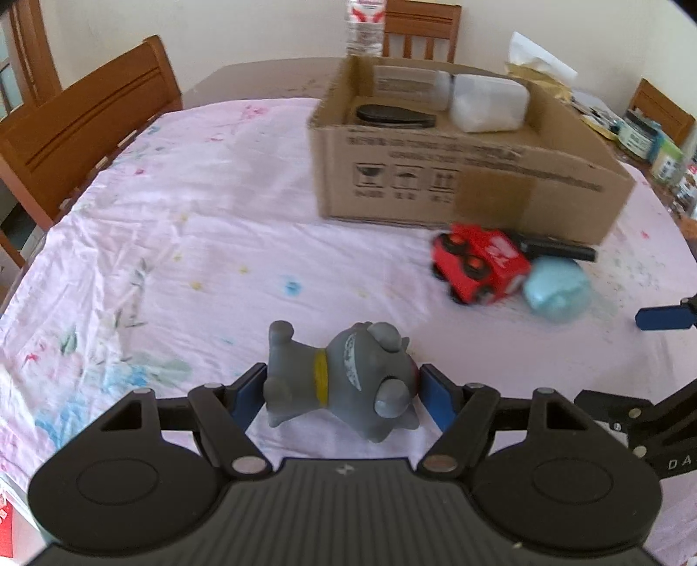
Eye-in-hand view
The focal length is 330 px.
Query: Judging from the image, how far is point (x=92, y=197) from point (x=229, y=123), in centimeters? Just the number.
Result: 19.0
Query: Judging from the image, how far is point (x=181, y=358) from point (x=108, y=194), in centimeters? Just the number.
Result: 24.0
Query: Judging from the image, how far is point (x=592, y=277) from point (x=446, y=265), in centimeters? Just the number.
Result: 14.1
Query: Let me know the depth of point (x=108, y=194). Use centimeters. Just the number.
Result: 27.2
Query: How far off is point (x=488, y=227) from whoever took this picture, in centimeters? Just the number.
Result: 22.5
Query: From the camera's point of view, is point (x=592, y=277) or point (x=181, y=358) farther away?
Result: point (x=592, y=277)
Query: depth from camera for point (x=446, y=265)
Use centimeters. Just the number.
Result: 19.1
